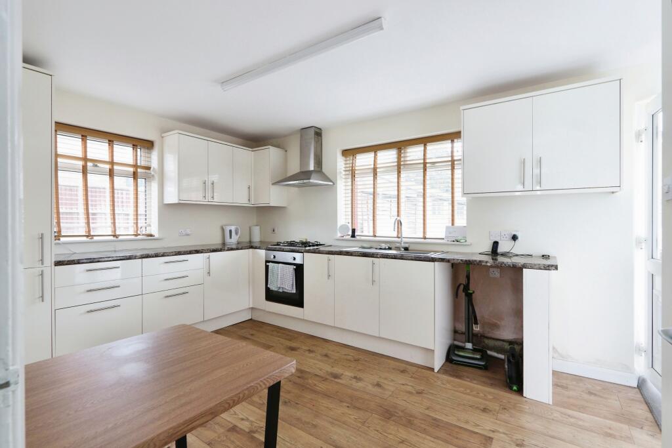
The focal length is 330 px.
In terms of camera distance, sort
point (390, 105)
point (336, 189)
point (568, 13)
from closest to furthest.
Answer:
point (568, 13) < point (390, 105) < point (336, 189)

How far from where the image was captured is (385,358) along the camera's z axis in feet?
10.1

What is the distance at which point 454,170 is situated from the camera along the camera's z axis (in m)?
3.41

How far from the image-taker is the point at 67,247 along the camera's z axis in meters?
3.14

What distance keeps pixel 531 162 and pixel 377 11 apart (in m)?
1.69

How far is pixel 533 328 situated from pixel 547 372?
1.00ft

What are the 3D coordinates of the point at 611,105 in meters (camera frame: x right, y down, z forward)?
(2.00, -0.86, 2.38)

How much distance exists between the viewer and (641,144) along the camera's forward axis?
253 cm

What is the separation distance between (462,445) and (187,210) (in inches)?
147

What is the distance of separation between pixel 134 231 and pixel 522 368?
4.05 metres

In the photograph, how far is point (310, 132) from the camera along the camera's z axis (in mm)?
4195

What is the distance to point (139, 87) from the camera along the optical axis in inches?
119

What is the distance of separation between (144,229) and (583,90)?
442cm

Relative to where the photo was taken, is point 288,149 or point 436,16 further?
point 288,149

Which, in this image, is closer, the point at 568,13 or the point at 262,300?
the point at 568,13

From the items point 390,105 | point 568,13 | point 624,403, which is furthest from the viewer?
point 390,105

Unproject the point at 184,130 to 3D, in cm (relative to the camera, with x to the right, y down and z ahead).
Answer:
(-189, -116, 409)

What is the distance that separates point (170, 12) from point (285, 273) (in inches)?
103

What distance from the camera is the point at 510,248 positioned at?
3.04 m

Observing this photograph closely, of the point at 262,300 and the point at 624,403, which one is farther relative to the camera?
the point at 262,300

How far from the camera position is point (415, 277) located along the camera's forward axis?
2908 mm

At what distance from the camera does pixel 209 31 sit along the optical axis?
84.8 inches

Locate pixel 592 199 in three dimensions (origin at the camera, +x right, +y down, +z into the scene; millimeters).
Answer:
(2113, -200, 2709)
